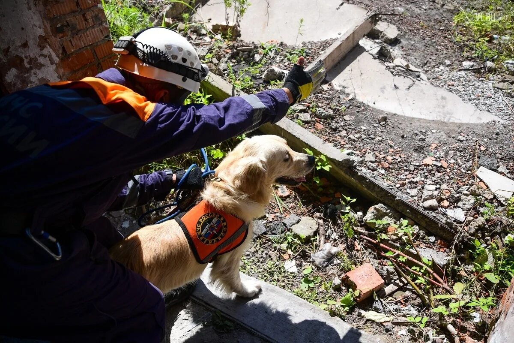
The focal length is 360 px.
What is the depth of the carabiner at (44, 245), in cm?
168.6
